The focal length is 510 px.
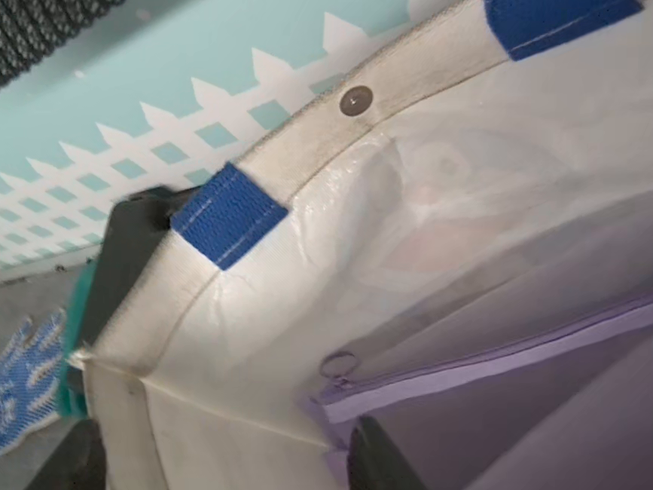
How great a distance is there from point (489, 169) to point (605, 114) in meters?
0.04

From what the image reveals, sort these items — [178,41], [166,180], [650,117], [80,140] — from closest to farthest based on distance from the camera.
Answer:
[650,117] → [178,41] → [80,140] → [166,180]

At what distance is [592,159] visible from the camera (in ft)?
0.76

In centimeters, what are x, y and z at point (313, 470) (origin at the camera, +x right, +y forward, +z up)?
(-1.1, 30.4, -11.4)

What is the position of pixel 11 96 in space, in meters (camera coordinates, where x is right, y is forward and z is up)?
(-0.282, 0.398, 0.123)

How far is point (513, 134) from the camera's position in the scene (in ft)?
0.72

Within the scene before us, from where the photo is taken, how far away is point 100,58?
0.36 metres

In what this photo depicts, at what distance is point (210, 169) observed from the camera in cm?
49.4

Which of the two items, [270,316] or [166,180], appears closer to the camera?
[270,316]

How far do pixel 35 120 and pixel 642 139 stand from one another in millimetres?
451

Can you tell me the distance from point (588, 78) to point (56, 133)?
1.432ft

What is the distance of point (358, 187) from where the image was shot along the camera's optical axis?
0.23 m

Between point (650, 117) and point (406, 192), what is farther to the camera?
point (406, 192)

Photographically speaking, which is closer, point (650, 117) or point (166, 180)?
point (650, 117)

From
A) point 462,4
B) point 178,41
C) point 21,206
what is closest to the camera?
point 462,4

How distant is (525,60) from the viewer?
19.5 cm

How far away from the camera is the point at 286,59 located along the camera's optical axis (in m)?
0.36

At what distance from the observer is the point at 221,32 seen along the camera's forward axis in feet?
1.10

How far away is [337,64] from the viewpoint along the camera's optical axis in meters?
0.36

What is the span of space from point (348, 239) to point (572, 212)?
105 mm

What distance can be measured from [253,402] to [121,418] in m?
0.09

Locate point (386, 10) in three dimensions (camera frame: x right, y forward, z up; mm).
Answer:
(37, 322, 142)

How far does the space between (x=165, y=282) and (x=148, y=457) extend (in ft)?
0.21
